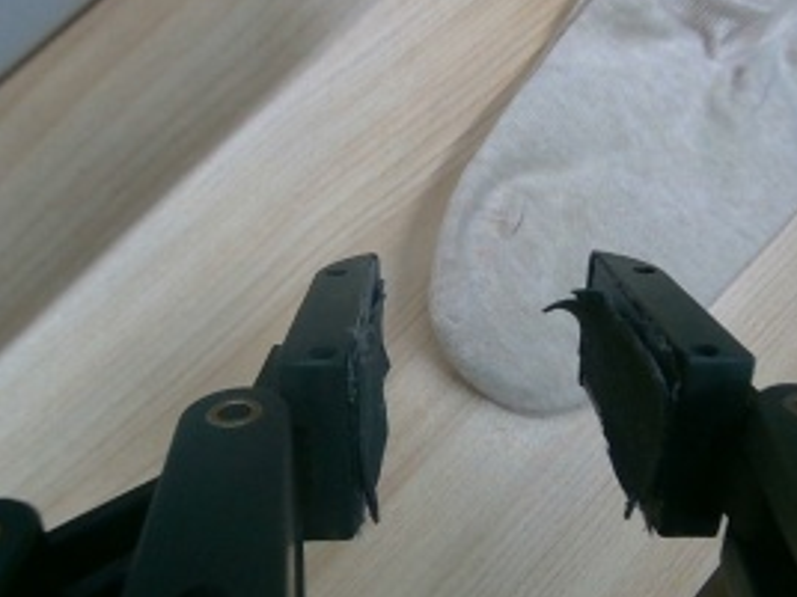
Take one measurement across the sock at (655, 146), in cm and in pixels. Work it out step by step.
Physical span ≈ 8.6 cm
Opposite edges: (540, 65), (775, 232)
Span in pixels = sqrt((775 - 540)^2 + (232 - 65)^2) = 288 px
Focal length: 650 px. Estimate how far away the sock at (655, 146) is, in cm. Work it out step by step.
Distance = focal length * physical span / span in pixels = 650 * 8.6 / 288 = 19.4 cm
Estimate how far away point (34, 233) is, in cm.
15.3
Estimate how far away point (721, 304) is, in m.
0.19
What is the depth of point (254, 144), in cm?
16.4
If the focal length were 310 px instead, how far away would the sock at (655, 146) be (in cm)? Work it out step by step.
Distance = focal length * physical span / span in pixels = 310 * 8.6 / 288 = 9.3 cm
